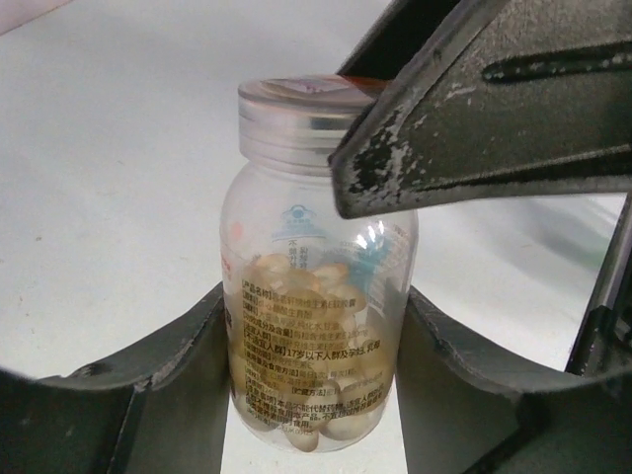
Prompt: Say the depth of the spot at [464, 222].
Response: 453 mm from the camera.

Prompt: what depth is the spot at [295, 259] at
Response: Its depth is about 93 mm.

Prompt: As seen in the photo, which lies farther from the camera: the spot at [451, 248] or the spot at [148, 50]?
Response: The more distant is the spot at [148, 50].

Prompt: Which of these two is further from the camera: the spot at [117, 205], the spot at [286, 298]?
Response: The spot at [117, 205] is farther.

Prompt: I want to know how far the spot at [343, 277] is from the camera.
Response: 94 mm, roughly.

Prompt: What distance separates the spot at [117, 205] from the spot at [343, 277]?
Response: I get 372 mm.

